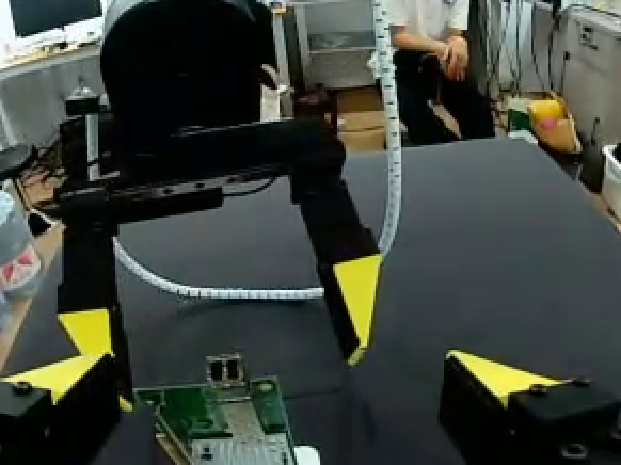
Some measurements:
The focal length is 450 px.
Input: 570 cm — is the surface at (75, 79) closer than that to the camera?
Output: yes
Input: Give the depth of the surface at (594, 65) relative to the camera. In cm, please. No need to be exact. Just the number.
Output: 154
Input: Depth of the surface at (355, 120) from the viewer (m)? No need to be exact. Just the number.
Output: 2.61
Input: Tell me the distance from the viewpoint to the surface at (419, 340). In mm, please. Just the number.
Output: 374
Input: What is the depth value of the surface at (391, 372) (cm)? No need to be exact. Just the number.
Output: 35
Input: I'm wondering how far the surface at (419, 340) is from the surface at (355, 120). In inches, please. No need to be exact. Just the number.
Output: 93
